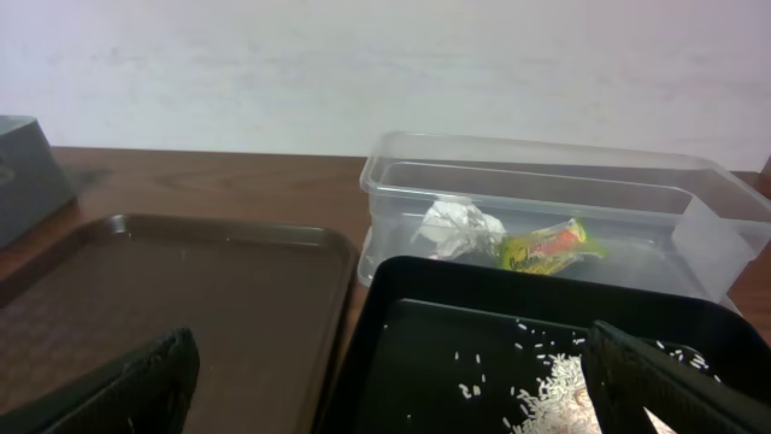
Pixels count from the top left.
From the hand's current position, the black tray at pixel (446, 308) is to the right.
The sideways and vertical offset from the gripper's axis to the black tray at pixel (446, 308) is 54 mm to the right and 142 mm down.
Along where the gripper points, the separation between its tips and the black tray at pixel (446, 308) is 203 mm.
